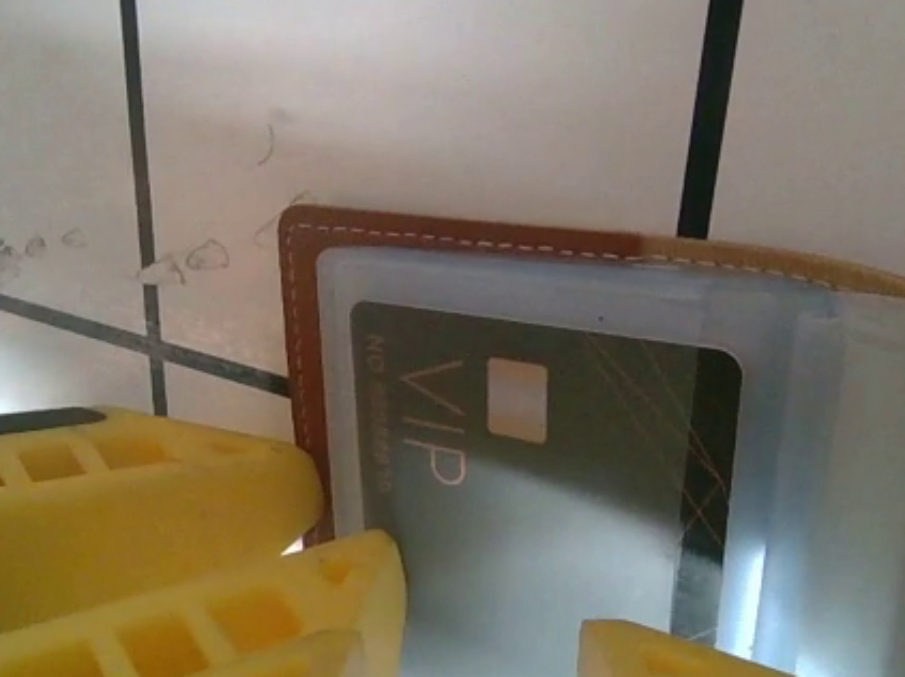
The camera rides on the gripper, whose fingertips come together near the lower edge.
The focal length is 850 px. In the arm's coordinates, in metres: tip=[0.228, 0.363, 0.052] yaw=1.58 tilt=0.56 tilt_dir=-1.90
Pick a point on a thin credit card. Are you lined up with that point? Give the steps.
Thin credit card: pixel (550, 465)
Spot straight below the gripper: (566, 563)
Error right in the picture ≈ -0.003 m
Error up in the picture ≈ 0.014 m
Picture right, in the arm's axes = (cos(yaw), sin(yaw)) = (cos(1.58), sin(1.58)) = (-0.009, 1.000)
Picture up, in the arm's axes = (-sin(yaw), cos(yaw)) = (-1.000, -0.009)
Move = error right × picture right + error up × picture up = -0.003 × (-0.009, 1.000) + 0.014 × (-1.000, -0.009) = (-0.014, -0.003) m
Target = tip + move = (0.228, 0.363) + (-0.014, -0.003) = (0.214, 0.360) m
Distance to move = √((-0.014)² + (-0.003)²) = 0.014 m
Lined up (within 0.02 m)? 0.014 < 0.02, so yes
